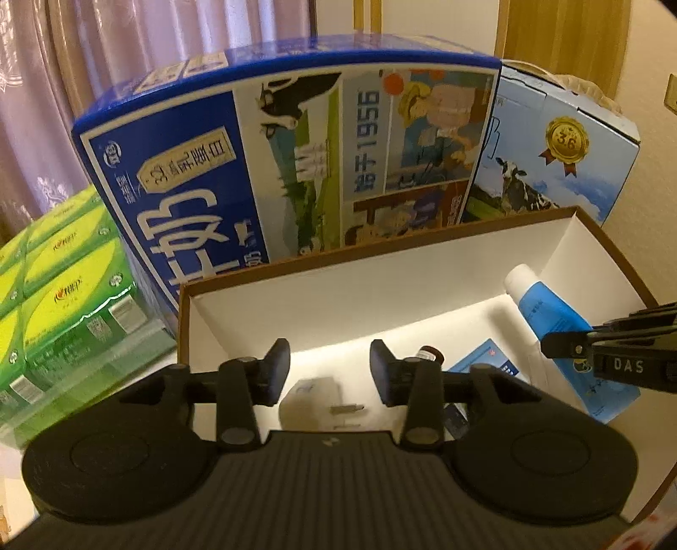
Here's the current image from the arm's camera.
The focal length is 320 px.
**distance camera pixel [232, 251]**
21.9 cm, roughly.

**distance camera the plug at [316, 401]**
24.6 cm, roughly.

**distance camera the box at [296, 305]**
22.0 cm, roughly.

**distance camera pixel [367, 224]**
24.6 cm, roughly.

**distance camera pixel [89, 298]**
19.9 cm, roughly.

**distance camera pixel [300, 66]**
14.1 cm, roughly.

